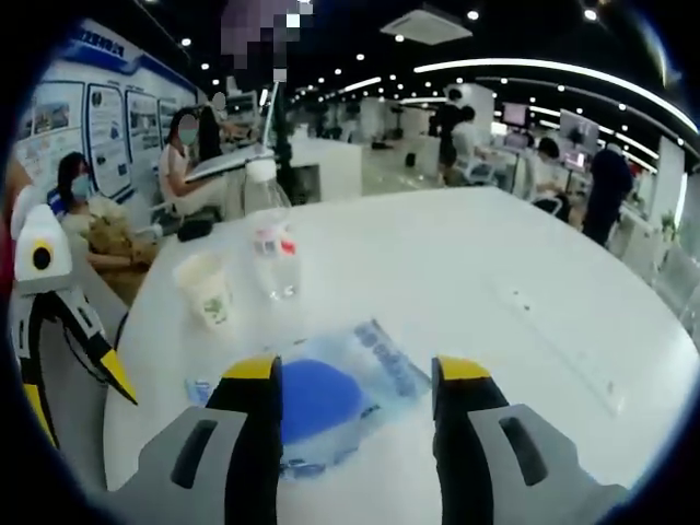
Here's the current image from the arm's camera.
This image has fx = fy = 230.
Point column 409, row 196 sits 26.5 in from the camera.
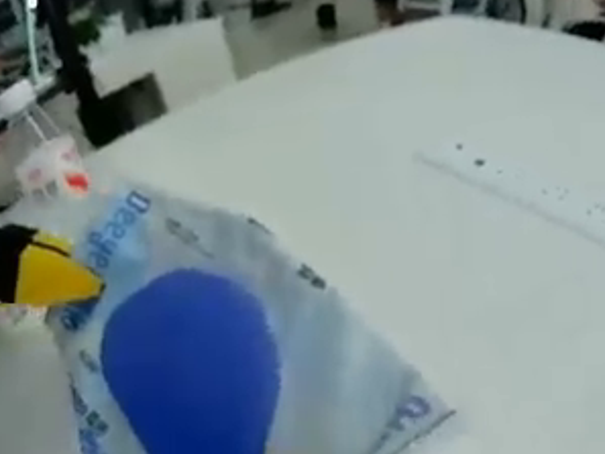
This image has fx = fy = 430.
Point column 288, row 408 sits 5.3 in from the camera.
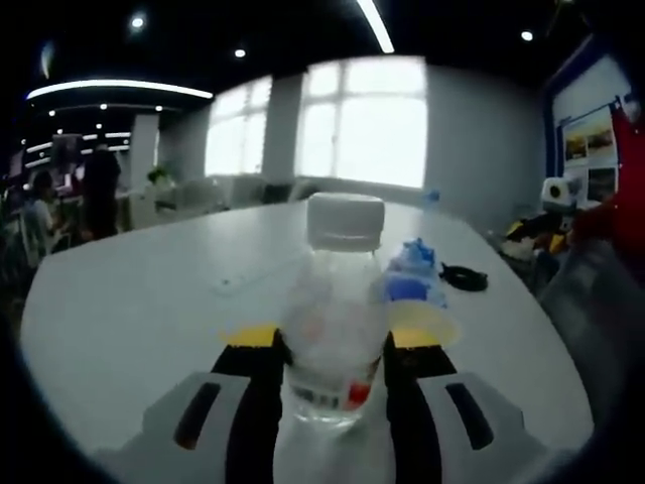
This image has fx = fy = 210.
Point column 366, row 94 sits 88.5 in from the camera.
